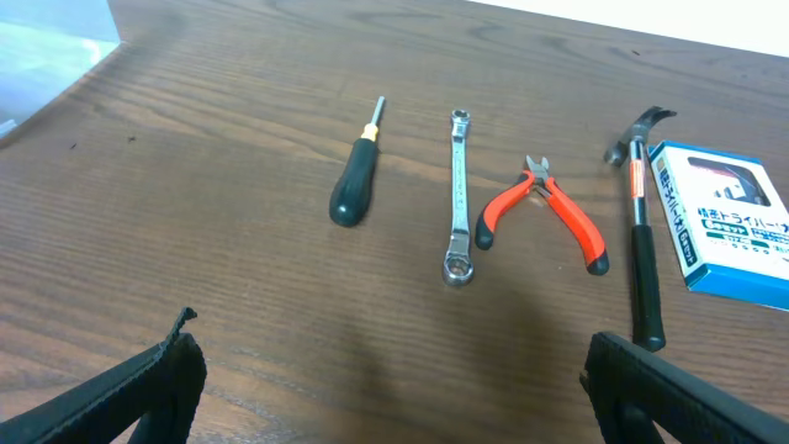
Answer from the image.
If the hand keeps moving straight where it points, how far until the fingertips are level with the shiny metal wrench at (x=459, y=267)?
Answer: 5.5 inches
Left/right offset of the box at (x=727, y=216) with respect to the end effector?
Answer: right by 9.1 inches
distance from camera to the box at (x=727, y=216)?
Answer: 10.7 inches
sideways offset the shiny metal wrench vs gripper
Answer: right by 1.6 inches
